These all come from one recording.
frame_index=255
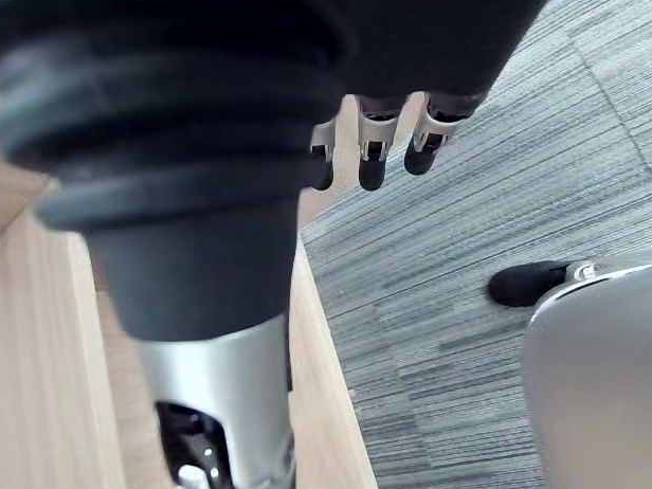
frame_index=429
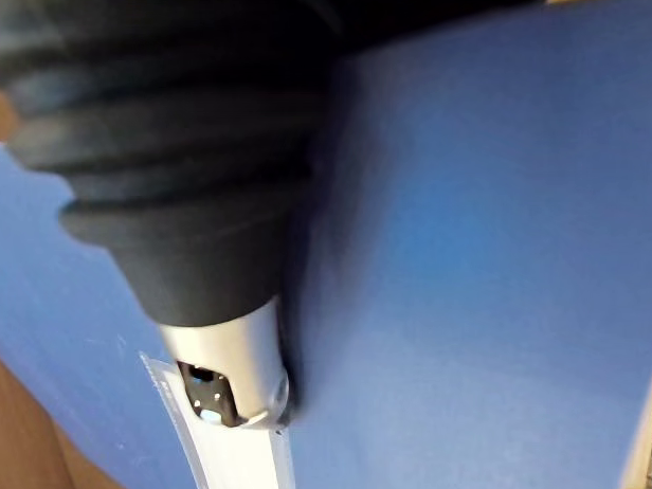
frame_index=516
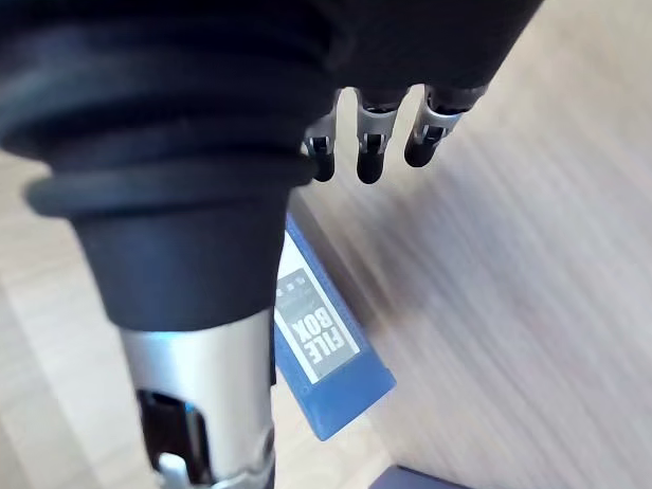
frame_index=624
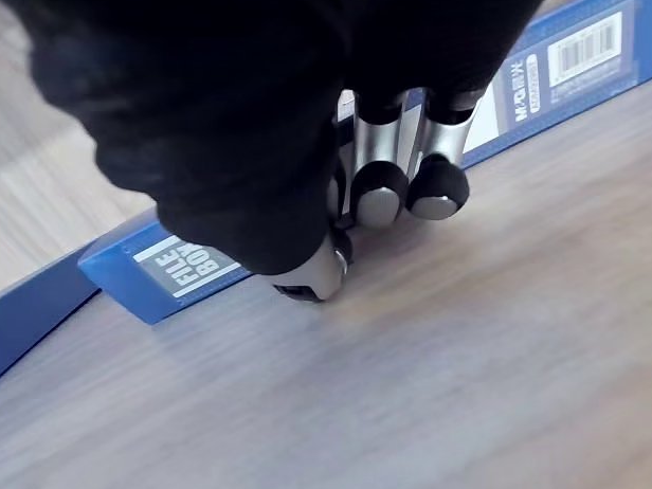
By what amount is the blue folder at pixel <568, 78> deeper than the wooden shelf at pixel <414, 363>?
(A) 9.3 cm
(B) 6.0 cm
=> (B) 6.0 cm
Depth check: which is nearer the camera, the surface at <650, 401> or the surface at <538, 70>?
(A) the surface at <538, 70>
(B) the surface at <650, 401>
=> (B) the surface at <650, 401>
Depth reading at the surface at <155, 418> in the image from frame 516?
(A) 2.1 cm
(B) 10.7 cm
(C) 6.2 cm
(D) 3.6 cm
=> (C) 6.2 cm
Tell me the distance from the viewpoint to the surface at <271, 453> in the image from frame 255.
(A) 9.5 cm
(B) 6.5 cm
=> (B) 6.5 cm
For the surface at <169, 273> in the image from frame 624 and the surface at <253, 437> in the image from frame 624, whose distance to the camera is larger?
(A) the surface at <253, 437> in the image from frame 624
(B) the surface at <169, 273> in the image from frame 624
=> (B) the surface at <169, 273> in the image from frame 624
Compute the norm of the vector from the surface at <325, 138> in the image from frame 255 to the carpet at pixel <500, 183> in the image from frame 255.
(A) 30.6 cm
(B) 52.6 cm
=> (B) 52.6 cm
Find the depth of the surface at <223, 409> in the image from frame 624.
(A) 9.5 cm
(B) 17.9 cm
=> (A) 9.5 cm
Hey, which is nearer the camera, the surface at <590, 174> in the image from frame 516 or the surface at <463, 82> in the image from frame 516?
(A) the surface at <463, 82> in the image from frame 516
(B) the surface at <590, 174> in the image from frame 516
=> (A) the surface at <463, 82> in the image from frame 516
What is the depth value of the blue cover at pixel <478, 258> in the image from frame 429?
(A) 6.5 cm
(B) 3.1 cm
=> (A) 6.5 cm
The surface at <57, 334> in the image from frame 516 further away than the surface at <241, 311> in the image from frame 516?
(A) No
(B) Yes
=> (B) Yes
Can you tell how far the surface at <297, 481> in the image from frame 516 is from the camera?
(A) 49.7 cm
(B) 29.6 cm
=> (B) 29.6 cm
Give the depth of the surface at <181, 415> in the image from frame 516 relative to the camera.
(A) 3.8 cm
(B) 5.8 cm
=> (B) 5.8 cm
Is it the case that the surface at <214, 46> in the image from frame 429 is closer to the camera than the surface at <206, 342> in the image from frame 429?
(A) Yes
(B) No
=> (A) Yes
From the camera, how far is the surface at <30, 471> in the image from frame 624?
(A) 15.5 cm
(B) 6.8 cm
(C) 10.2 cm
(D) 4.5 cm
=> (C) 10.2 cm
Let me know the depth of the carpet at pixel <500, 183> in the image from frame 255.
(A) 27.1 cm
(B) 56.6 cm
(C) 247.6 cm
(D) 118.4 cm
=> (B) 56.6 cm
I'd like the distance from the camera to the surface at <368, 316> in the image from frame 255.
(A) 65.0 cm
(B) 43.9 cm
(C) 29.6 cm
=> (A) 65.0 cm
